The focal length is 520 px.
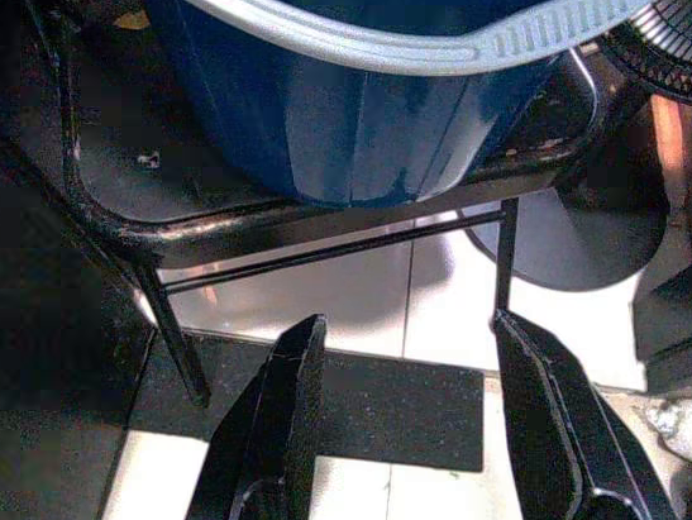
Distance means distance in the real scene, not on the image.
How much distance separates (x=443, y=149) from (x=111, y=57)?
10.30 inches

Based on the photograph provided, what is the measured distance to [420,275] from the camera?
2.432 ft

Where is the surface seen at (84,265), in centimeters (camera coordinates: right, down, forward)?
(-25.9, 0.5, 50.8)

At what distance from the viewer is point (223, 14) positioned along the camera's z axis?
7.68 inches

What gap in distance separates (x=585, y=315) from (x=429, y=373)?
0.242 metres

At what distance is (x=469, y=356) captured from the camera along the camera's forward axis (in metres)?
0.694

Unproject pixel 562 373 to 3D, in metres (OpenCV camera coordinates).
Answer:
(0.037, 0.019, 0.087)

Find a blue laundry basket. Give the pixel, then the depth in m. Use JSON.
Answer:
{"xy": [357, 115], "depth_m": 0.256}

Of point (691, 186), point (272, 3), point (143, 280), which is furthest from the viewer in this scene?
point (691, 186)

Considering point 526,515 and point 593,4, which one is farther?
point 593,4

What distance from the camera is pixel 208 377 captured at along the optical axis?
66.6cm

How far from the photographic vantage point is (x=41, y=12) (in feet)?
1.315

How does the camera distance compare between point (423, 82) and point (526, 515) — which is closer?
point (526, 515)

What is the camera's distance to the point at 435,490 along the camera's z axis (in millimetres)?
654

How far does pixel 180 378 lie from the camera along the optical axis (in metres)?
0.676

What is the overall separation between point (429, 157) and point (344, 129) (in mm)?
61

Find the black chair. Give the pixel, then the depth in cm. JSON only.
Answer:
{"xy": [130, 224], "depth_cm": 31.8}

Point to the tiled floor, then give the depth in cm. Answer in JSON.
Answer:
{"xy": [445, 294], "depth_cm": 73.0}

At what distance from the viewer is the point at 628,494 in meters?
0.067

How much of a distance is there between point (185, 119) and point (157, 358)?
42.1 cm
